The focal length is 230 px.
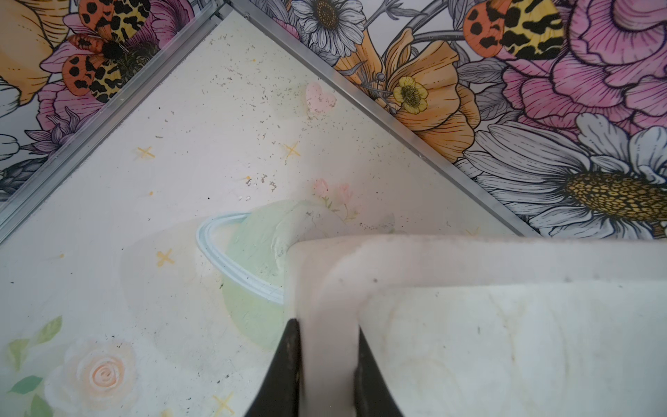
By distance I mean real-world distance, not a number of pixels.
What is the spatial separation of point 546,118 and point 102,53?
1.797 ft

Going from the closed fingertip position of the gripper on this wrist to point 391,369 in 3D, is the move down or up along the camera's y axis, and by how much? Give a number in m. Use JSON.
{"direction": "down", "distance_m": 0.021}

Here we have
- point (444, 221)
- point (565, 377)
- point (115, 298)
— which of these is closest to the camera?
point (565, 377)

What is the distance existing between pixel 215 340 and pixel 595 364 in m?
0.341

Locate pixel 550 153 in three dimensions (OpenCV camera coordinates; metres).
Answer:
(0.288, -0.059, 0.301)

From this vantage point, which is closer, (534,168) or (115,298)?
(115,298)

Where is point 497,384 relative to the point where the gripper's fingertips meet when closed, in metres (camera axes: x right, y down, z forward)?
(0.085, 0.034, 0.021)

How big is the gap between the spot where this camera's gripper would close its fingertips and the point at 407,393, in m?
0.051

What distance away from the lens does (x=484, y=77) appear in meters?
0.274

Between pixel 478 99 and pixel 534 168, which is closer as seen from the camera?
pixel 478 99

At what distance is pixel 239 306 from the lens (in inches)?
12.02

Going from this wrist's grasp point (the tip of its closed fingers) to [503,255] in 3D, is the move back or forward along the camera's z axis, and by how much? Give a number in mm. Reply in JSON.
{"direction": "back", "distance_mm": 21}

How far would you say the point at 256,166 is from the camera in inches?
13.37

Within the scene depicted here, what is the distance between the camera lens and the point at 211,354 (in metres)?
0.291

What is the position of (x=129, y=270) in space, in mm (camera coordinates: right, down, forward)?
(-248, 80, 291)

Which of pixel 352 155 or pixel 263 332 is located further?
pixel 352 155

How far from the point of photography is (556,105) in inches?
10.07

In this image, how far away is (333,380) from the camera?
0.070 m

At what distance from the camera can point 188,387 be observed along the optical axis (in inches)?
11.11

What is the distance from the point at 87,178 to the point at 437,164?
0.507 m

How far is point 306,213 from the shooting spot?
1.116ft

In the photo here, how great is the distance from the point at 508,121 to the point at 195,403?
50.8cm

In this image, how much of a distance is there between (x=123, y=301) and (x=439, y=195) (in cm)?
46.1

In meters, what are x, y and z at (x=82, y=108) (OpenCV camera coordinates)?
(-0.326, -0.117, 0.309)

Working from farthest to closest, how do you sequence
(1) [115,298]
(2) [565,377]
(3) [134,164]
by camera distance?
(3) [134,164] > (1) [115,298] > (2) [565,377]

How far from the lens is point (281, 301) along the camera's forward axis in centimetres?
31.5

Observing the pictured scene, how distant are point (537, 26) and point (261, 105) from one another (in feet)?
1.078
